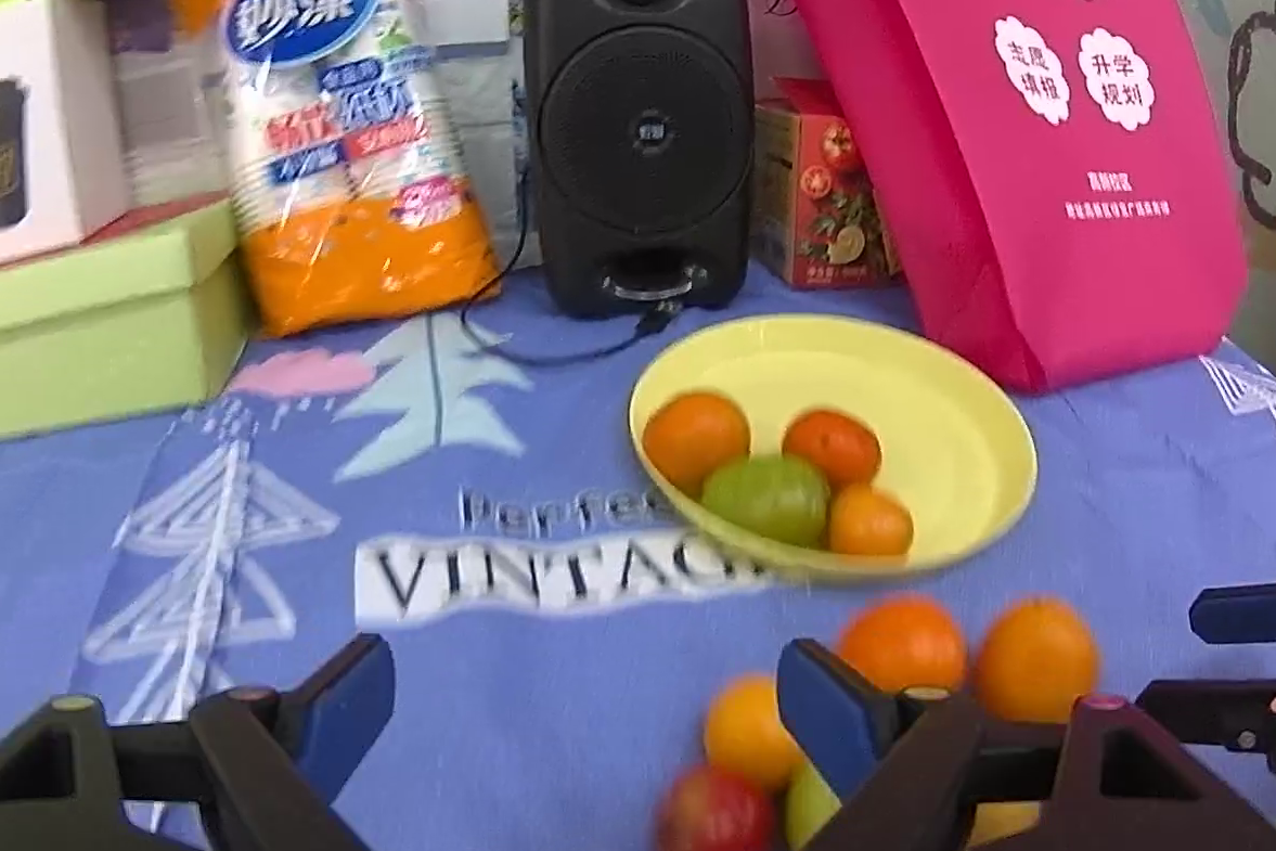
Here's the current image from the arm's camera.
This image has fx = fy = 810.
Actual length of the green fruit located at (772, 495), please. Answer in millimeters. Roughly is fine. Use a full sentence.
The estimate for the length of the green fruit located at (772, 495) is 46 mm.
Estimate how far from the lens the black speaker located at (634, 11) is. Answer in millimeters. Roughly is fine. Use a full sentence.
The black speaker located at (634, 11) lies at roughly 383 mm from the camera.
Estimate the green fruit located at (772, 495)'s real width, not how big it looks in the image. Answer in millimeters. Roughly is fine. Use a full sentence.
Measured across, the green fruit located at (772, 495) comes to 30 mm.
Please determine how far apart the yellow plate located at (959, 451) and the green fruit located at (772, 495) are. Answer in millimeters. Roughly is fine. Use a full sentence.
The direct distance between the yellow plate located at (959, 451) and the green fruit located at (772, 495) works out to 125 mm.
